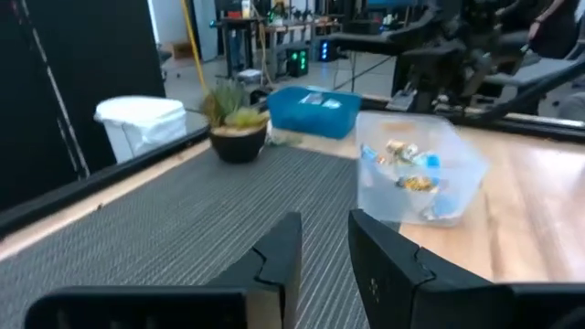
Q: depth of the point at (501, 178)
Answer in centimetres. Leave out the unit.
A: 46.5
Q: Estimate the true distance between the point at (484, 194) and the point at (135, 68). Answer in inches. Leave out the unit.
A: 94.8
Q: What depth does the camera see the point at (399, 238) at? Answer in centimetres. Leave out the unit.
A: 8.0
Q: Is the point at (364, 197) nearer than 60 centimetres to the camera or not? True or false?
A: True
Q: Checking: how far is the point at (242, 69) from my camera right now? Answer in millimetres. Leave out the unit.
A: 4845
